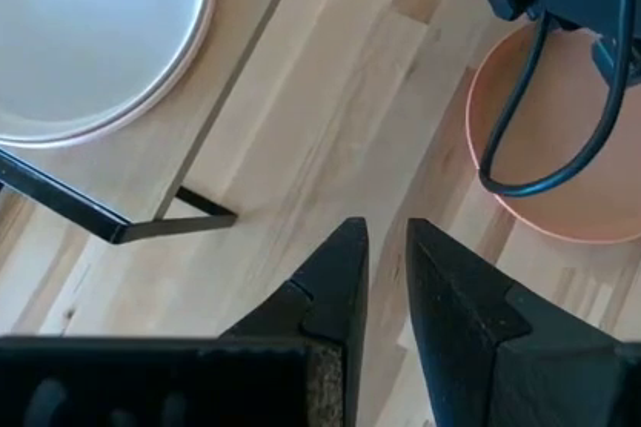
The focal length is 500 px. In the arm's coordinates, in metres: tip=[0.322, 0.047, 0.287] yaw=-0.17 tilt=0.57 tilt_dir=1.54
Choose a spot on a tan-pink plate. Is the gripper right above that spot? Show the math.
Tan-pink plate: pixel (638, 183)
Where the gripper would land: (393, 258)
Offset right in the picture ≈ 0.196 m
Offset up in the picture ≈ 0.056 m
Picture right, in the arm's axes = (cos(yaw), sin(yaw)) = (cos(-0.17), sin(-0.17)) = (0.986, -0.169)
Picture up, in the arm's axes = (-sin(yaw), cos(yaw)) = (0.169, 0.986)
Move = offset right × picture right + offset up × picture up = 0.196 × (0.986, -0.169) + 0.056 × (0.169, 0.986) = (0.203, 0.022) m
New position = tip + move = (0.322, 0.047) + (0.203, 0.022) = (0.525, 0.069) m
Distance to move = √(0.203² + 0.022²) = 0.204 m
Lined up (within 0.02 m)? 0.204 ≥ 0.02, so no
